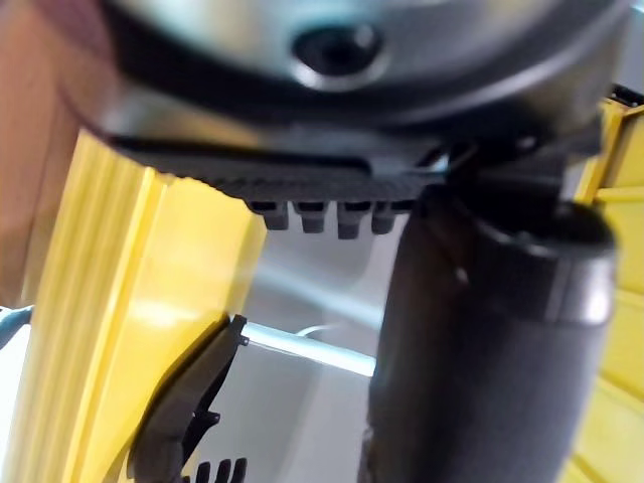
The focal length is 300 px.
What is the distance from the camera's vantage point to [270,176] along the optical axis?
63 millimetres

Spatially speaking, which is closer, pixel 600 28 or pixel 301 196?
pixel 600 28

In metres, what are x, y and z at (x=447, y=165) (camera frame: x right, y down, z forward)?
(0.020, -0.017, 0.055)

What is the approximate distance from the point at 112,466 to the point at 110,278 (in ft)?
0.536

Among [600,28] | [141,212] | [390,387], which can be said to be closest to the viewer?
[600,28]

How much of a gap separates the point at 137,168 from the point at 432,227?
13.7cm

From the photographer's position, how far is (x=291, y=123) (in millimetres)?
49

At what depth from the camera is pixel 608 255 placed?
0.148 ft

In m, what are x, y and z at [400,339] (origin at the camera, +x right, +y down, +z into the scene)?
(0.013, 0.017, 0.062)

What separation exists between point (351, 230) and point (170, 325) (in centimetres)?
18.8

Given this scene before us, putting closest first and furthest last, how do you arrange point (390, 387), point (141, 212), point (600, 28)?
point (600, 28), point (390, 387), point (141, 212)

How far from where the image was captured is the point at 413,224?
61mm

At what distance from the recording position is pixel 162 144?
55 mm

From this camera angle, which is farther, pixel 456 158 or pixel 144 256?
pixel 144 256

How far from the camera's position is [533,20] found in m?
0.039

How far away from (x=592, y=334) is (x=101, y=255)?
179 millimetres

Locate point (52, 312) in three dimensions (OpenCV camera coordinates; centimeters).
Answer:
(-13.8, 2.6, 14.4)

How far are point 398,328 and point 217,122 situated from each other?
0.051m

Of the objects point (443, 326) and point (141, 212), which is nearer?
point (443, 326)

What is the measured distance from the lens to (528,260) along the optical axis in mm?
44

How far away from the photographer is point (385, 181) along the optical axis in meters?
0.062

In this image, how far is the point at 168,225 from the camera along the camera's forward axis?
180 mm
